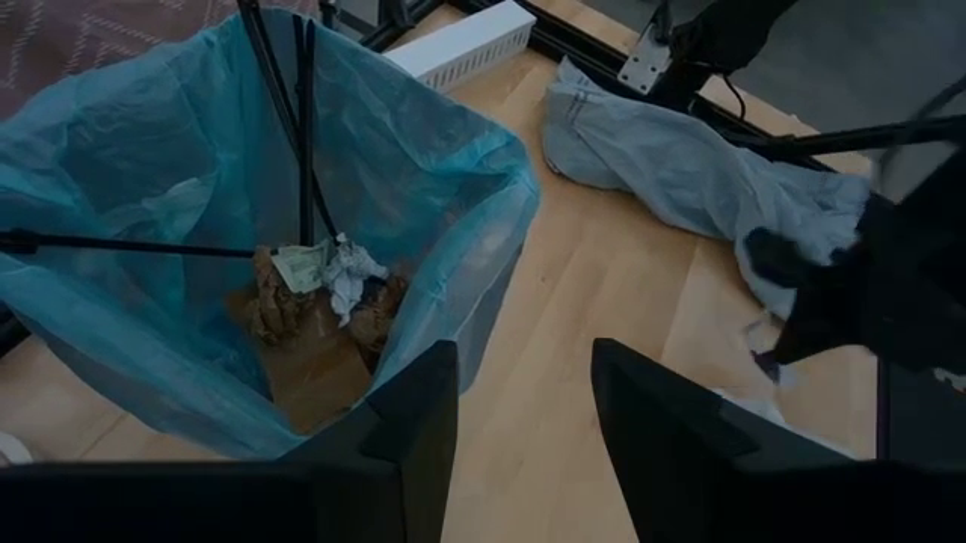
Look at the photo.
Along the gripper's own axes, the pale blue bag at <148, 159> is offset from the fingertips by 18 cm to the left, 3 cm up and 15 cm forward.
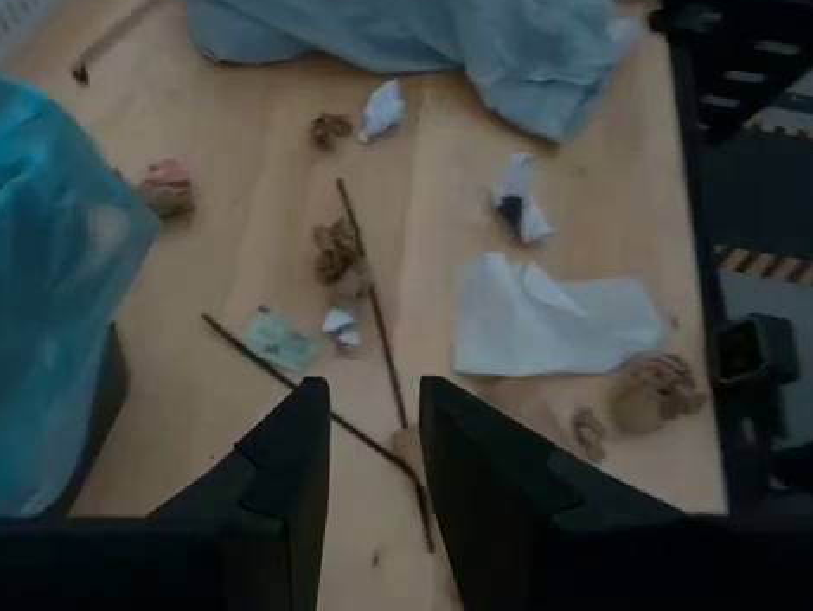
Along the gripper's own axes, the pale blue bag at <26, 253> is offset from the fingertips by 12 cm to the left, 1 cm up and 9 cm forward.
